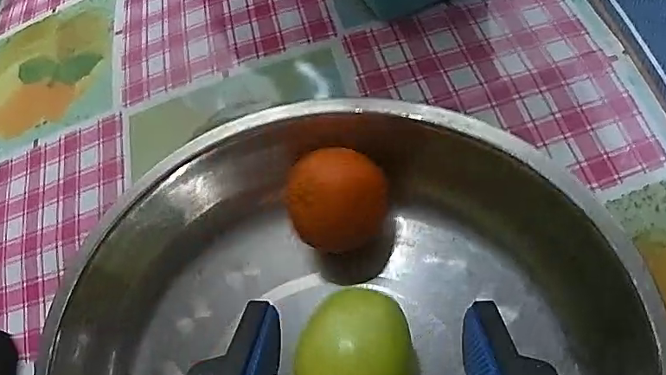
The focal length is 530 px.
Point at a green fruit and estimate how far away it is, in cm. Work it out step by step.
Pixel: (352, 364)
Edges: (297, 347), (411, 374)
Apparent span = sqrt((411 - 297)**2 + (374 - 347)**2) = 117 px
Real span ~ 3.8 cm
Depth = focal length * real span / apparent span = 530 * 3.8 / 117 = 17.2 cm
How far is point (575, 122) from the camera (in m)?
0.226
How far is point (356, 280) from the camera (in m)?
0.207
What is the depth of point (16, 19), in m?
0.322
